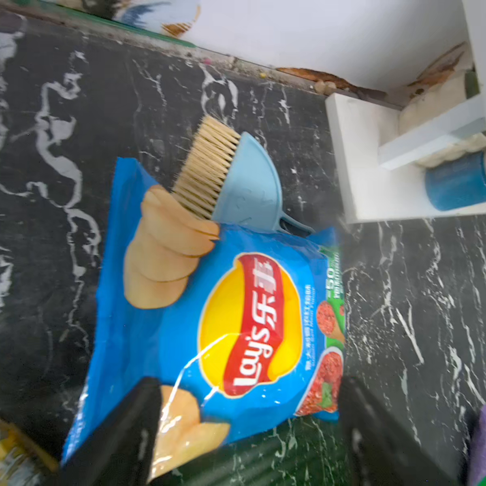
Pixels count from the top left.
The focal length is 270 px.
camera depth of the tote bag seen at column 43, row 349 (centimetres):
tote bag not found
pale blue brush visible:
yes
